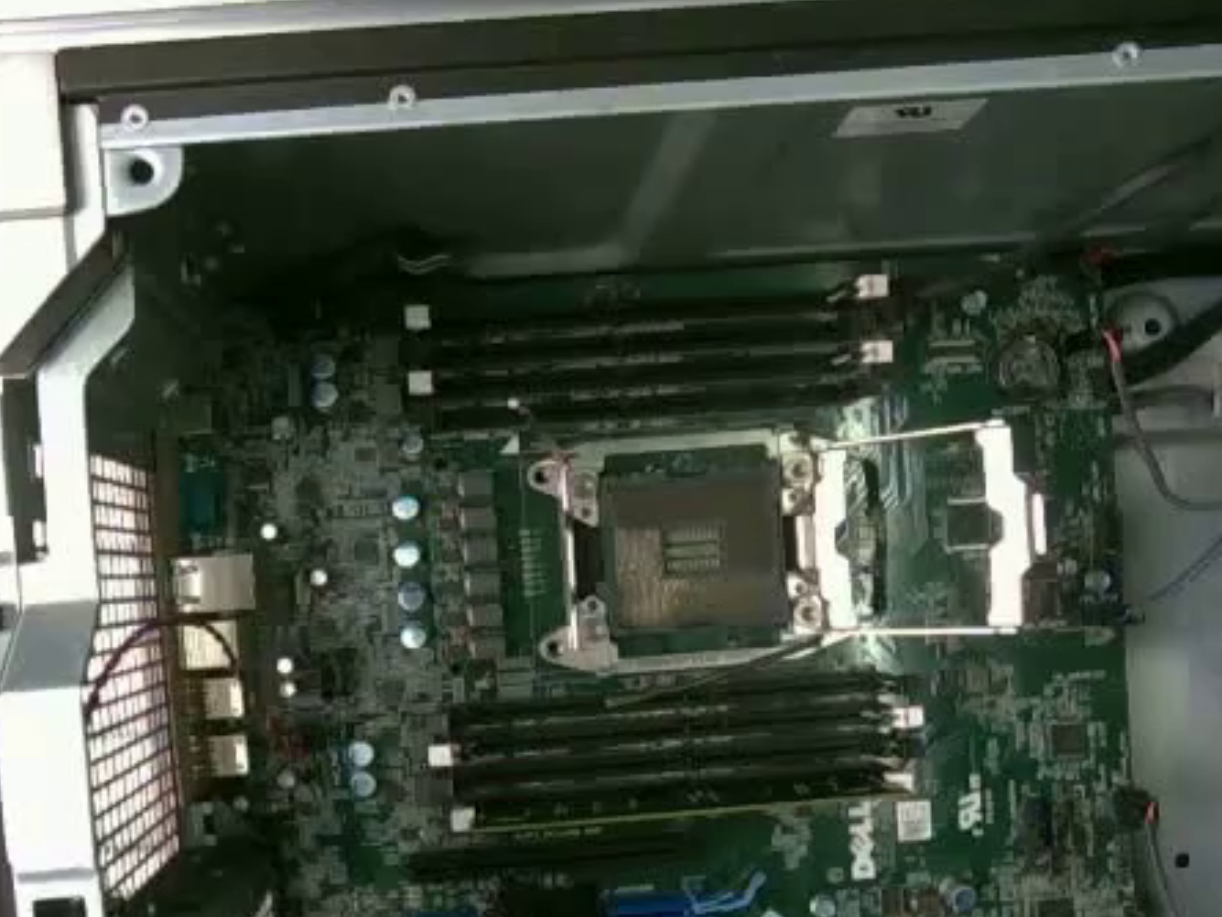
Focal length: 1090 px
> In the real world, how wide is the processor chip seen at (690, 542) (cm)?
5.6 centimeters.
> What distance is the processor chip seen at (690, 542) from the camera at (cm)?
35.1 centimeters.
